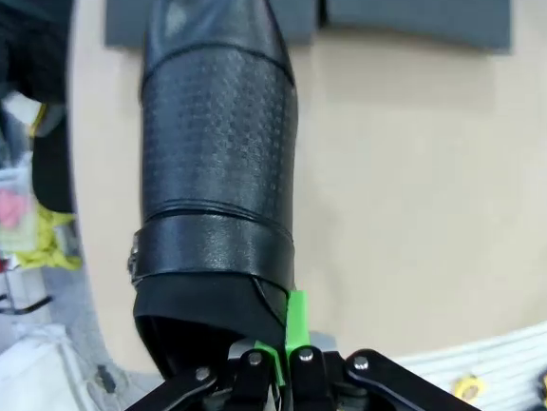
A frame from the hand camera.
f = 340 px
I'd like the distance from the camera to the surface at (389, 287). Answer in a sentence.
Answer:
The distance between the lens and the surface at (389, 287) is 37.8 centimetres.
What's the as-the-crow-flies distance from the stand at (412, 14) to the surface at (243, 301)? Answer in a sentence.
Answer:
The distance of the stand at (412, 14) from the surface at (243, 301) is about 31.4 centimetres.
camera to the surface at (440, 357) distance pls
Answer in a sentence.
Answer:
The surface at (440, 357) appears at a camera distance of 53.1 centimetres.
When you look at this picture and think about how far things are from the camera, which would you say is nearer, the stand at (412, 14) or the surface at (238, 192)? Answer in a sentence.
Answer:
In the comparison between the stand at (412, 14) and the surface at (238, 192), the closer to the camera is the surface at (238, 192).
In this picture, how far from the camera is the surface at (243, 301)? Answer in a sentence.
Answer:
Relative to the camera, the surface at (243, 301) sits at a depth of 11.8 centimetres.
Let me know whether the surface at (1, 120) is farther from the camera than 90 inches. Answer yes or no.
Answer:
No
